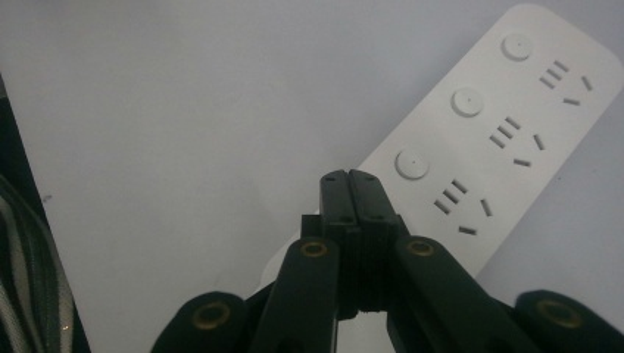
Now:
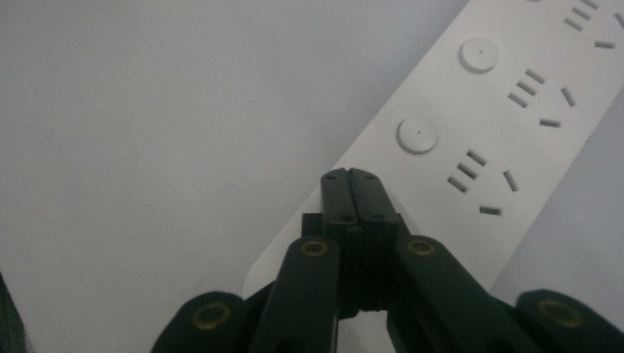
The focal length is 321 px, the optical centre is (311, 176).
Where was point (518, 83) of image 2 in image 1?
[499, 127]
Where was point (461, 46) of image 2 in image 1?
[453, 93]
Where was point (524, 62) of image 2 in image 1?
[505, 111]
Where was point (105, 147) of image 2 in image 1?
[148, 153]
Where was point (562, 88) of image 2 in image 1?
[535, 135]
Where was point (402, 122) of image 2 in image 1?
[400, 153]
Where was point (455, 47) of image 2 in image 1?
[449, 94]
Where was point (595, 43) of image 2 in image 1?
[563, 99]
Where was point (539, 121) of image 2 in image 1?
[513, 160]
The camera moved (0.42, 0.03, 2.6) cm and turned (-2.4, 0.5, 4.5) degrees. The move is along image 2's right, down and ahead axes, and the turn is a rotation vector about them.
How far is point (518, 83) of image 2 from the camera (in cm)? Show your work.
Same point in image 1: (499, 127)
Lens distortion: small
Corrected for the turn = (499, 127) rotated by (2.4, -0.5, -4.5) degrees = (492, 99)
Disparity in x = 492 - 518 = -26 px
Pixels from centre = 492 - 311 = 181 px
Depth = (focal length * move right - pixels from centre * move ahead) / disparity = (321 * 0.42 - 181 * 2.6) / (-26) = (134.82 - 470.6) / (-26) = -335.78 / (-26) = 12.9 cm
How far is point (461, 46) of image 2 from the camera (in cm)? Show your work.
Same point in image 1: (453, 93)
Lens distortion: small
Corrected for the turn = (453, 93) rotated by (2.4, -0.5, -4.5) degrees = (444, 68)
Disparity in y = 68 - 46 = 22 px
Pixels from centre = 68 - 176 = -108 px
Depth = (focal length * move down - pixels from centre * move ahead) / disparity = (321 * 0.03 - (-108) * 2.6) / 22 = (9.63 - (-280.8)) / 22 = 290.43 / 22 = 13.2 cm
